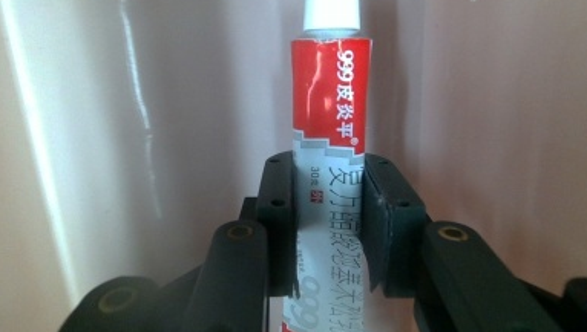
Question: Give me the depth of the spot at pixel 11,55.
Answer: Approximately 11.2 centimeters

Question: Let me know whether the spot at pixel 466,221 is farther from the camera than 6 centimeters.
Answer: Yep

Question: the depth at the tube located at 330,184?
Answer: Approximately 9.0 centimeters

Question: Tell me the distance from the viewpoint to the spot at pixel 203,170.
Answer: Approximately 12.6 centimeters

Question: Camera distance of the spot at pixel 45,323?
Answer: Approximately 12.9 centimeters

